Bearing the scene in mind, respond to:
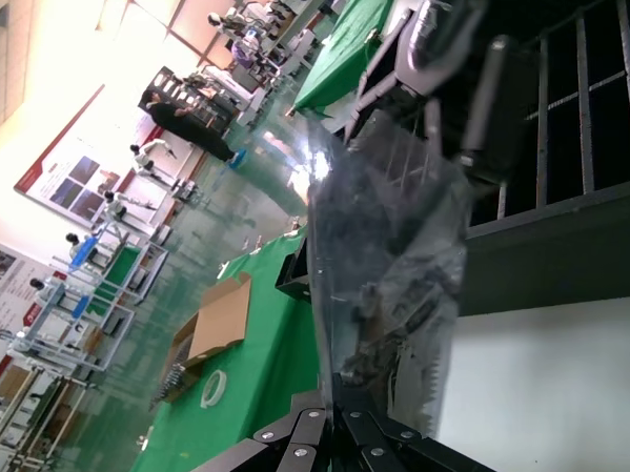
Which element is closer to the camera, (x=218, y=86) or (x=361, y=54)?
(x=361, y=54)

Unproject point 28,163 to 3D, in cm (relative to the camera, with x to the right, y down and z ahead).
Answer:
(-480.1, -121.8, 683.7)

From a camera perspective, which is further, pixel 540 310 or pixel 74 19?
pixel 74 19

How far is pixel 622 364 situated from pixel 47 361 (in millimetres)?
7015

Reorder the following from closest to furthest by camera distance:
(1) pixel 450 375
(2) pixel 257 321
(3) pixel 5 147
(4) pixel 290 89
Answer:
(1) pixel 450 375 < (2) pixel 257 321 < (4) pixel 290 89 < (3) pixel 5 147

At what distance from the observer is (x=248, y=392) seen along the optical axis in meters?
0.899

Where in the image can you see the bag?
[384,268]

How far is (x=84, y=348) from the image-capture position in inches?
239.87

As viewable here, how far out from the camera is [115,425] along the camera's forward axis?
14.159ft

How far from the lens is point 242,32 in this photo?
596.7 centimetres

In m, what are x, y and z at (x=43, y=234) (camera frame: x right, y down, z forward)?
(-4.484, -0.017, 6.743)

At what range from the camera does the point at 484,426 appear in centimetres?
44.3

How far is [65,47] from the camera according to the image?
7082mm

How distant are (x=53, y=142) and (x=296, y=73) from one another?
442.6 cm

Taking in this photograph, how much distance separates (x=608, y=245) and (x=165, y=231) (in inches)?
292.06

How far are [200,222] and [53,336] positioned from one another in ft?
9.018

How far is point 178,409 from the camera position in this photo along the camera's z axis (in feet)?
3.778

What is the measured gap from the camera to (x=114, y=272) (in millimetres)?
6145
